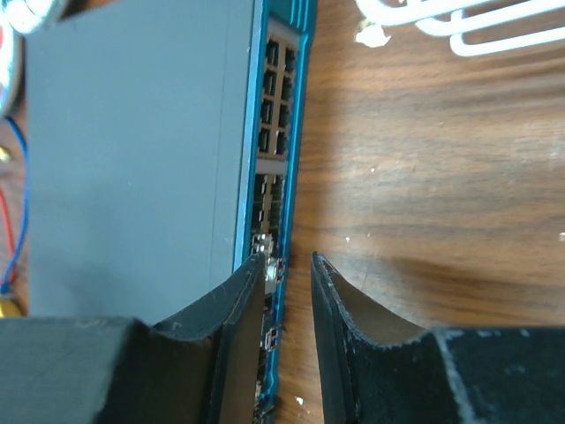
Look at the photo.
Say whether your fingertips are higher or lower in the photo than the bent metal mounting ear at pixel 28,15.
The fingertips are lower in the photo.

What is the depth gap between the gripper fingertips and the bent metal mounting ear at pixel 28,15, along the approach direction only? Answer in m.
Looks like 0.292 metres.

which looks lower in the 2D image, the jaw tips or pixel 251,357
In the 2D image, pixel 251,357 appears lower than the jaw tips.

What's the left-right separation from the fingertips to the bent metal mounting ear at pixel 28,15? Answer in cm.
About 25.9 centimetres left.

